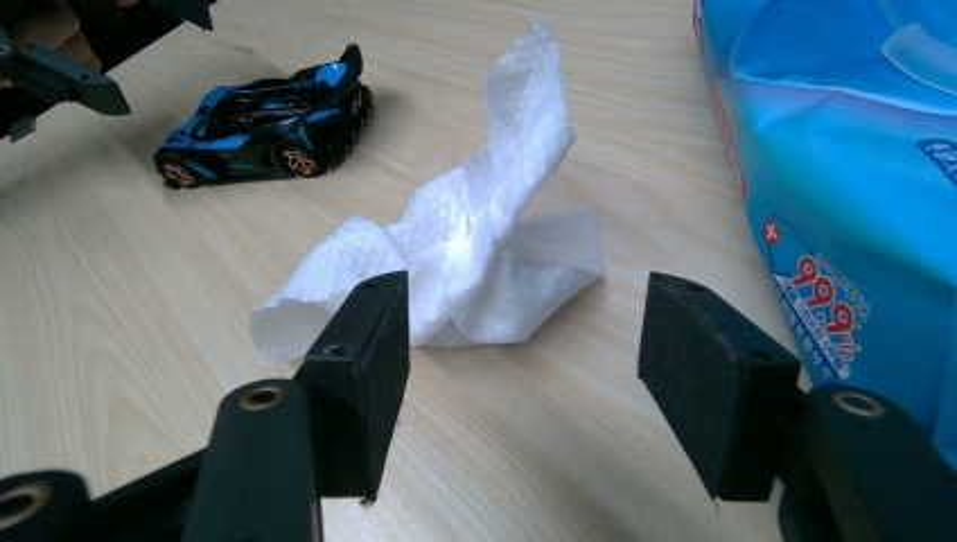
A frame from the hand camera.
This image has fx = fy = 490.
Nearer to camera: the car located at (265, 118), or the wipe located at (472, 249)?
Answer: The wipe
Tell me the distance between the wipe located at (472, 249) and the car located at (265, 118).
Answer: Around 17.3cm
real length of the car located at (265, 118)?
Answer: Around 13.1cm
